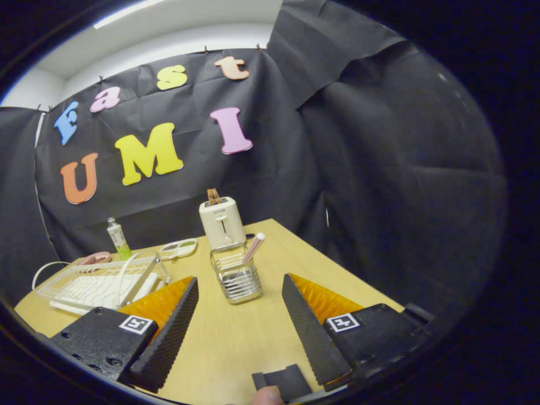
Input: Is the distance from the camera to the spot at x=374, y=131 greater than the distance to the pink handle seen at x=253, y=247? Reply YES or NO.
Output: YES
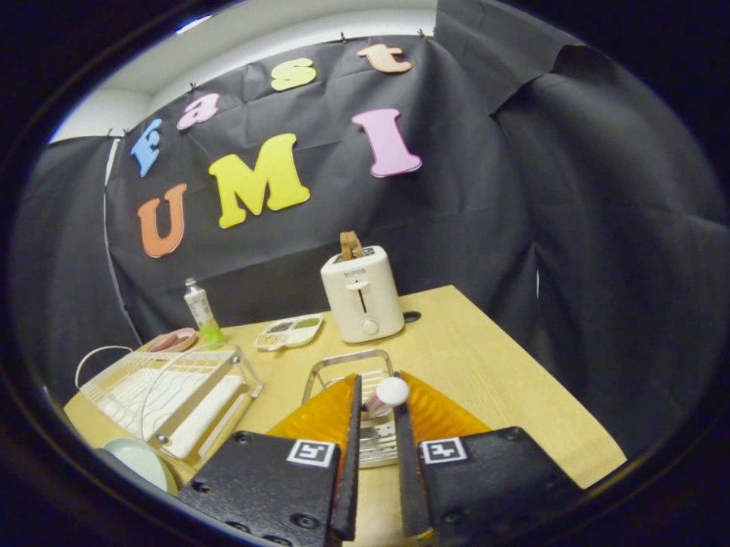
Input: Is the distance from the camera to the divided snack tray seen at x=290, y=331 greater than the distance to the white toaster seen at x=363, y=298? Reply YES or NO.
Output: YES
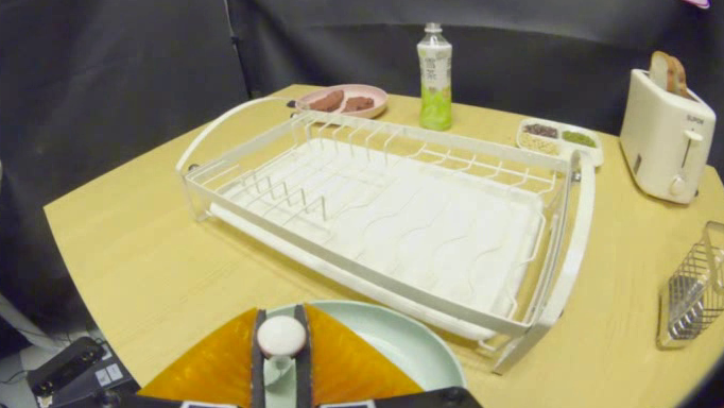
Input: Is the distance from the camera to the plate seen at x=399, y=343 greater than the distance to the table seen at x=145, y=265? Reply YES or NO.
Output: NO
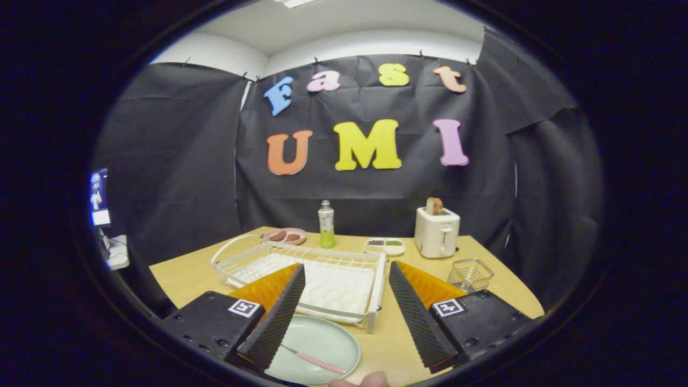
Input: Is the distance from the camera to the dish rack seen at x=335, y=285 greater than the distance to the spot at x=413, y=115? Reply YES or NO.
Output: NO
